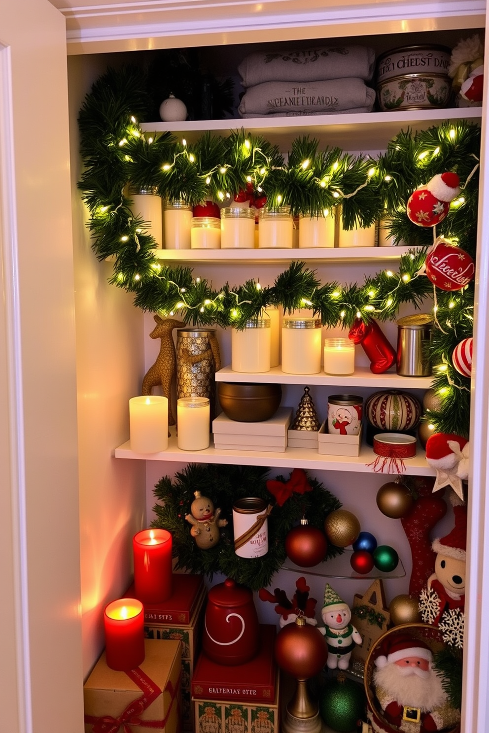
Before I pick it up, is the snowman figurine @ <338, 629> wider than 0.04 m?
Answer:
yes
At what distance from the camera does the red fabric ornament @ <421, 533> appear?
Answer:
In this image, the depth of the red fabric ornament @ <421, 533> is roughly 1.64 m.
need width of the small red candle @ <124, 634>
Answer:
The span of the small red candle @ <124, 634> from edge to edge is 0.07 m.
